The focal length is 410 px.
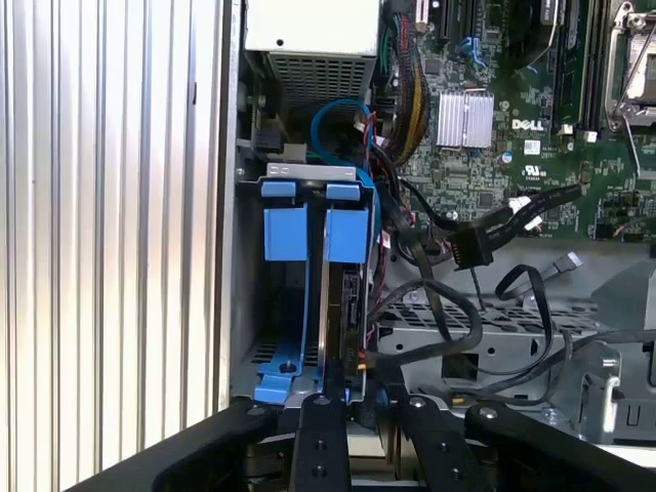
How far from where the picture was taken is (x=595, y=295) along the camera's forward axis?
1.017 feet

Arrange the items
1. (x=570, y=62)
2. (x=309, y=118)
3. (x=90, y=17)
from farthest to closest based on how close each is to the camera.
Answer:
(x=90, y=17), (x=570, y=62), (x=309, y=118)

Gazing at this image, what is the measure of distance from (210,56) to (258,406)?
326 millimetres

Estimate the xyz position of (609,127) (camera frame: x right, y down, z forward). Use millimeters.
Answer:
(230, -101, 329)

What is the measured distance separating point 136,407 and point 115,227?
16.7 centimetres

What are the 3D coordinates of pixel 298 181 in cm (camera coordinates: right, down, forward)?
(-1.5, -3.4, 20.2)

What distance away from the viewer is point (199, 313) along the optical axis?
0.36 m

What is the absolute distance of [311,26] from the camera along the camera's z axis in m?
0.19

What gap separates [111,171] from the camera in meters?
0.35

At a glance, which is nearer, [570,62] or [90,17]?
[570,62]

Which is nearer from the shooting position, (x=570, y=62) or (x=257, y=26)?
(x=257, y=26)

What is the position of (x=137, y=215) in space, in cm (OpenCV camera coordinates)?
(-16.9, -3.1, 35.7)

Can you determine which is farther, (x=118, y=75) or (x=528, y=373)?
(x=118, y=75)

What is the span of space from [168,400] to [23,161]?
249 millimetres

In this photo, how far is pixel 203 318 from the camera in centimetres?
36.5

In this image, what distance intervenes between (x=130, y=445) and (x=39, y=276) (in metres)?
0.18

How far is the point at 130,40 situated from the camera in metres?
0.34

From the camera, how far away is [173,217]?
35.8cm

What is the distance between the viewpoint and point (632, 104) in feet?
1.06

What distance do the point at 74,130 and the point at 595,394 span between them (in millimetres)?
430

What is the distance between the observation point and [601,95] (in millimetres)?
322

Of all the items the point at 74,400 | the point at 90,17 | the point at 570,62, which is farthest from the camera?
the point at 74,400

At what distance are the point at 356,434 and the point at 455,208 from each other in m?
0.21
